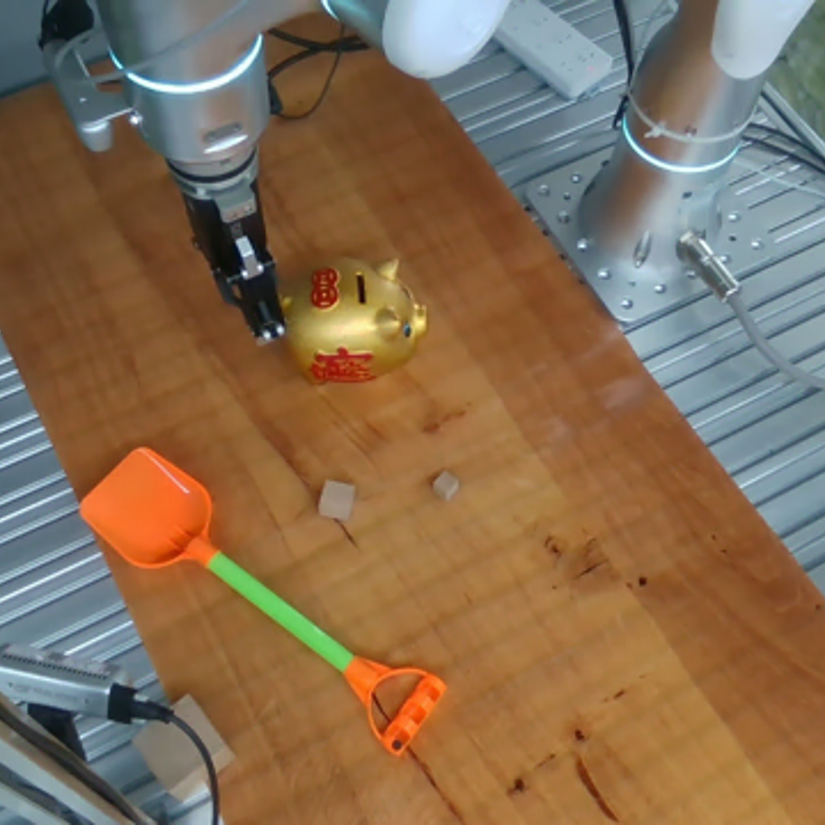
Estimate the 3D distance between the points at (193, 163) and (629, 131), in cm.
53.0
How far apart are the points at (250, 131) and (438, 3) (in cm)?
18.8
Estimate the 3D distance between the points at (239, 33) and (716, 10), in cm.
44.4
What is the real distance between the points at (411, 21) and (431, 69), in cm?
4.4
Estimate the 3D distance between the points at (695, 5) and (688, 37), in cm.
3.9
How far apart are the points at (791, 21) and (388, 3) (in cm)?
48.2
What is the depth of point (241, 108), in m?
0.721
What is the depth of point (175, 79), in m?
0.676
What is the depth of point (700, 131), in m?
1.032
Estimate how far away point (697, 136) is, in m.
1.037
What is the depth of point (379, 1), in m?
0.624
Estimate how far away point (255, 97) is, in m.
0.728
